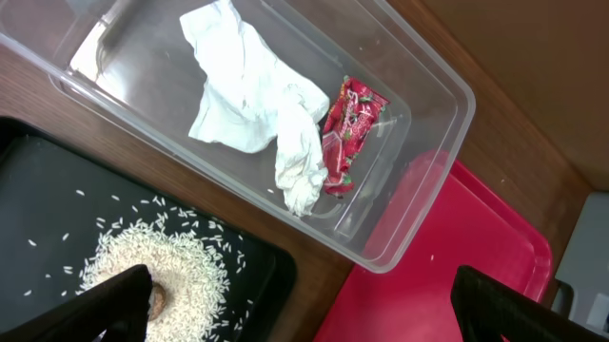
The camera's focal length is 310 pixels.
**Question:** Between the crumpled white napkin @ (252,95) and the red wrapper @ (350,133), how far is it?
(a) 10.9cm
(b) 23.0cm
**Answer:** (a)

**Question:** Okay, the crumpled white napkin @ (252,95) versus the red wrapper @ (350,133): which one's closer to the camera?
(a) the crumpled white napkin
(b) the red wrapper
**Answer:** (a)

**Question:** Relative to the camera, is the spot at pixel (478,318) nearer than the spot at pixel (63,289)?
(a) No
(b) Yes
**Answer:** (b)

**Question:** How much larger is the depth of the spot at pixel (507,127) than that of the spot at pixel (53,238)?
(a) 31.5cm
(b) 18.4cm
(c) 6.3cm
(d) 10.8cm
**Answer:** (b)

